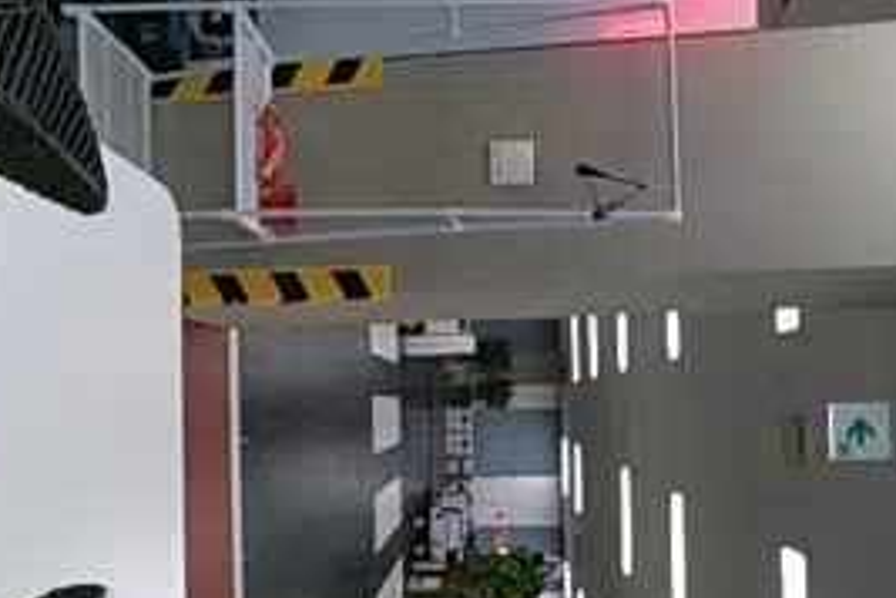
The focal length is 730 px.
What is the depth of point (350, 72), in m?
2.175
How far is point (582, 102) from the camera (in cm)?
207.6
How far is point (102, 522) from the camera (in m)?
0.529
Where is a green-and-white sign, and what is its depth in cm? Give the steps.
Pixel: (864, 421)
Endpoints: (830, 431), (894, 431)
Apparent size = 894 − 830 = 64 px
Real size ≈ 24.1 cm
Depth = focal length × real size / apparent size = 730 × 24.1 / 64 = 274.9 cm
